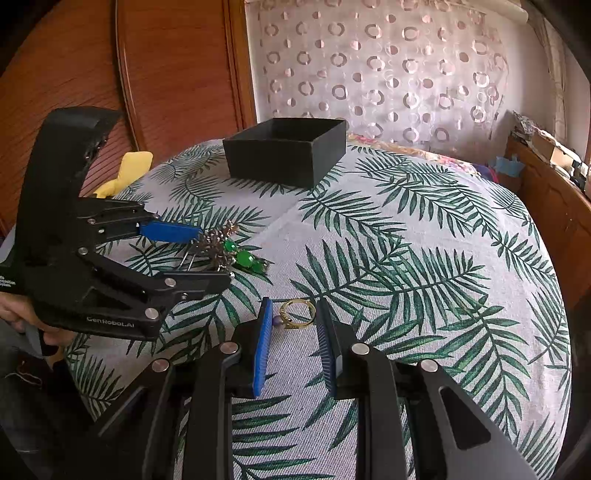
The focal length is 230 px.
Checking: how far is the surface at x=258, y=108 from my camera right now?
206.9 centimeters
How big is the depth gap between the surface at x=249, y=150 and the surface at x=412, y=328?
13.0 centimeters
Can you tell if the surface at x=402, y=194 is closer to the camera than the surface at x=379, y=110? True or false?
True
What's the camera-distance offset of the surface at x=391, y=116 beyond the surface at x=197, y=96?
70.3 centimeters
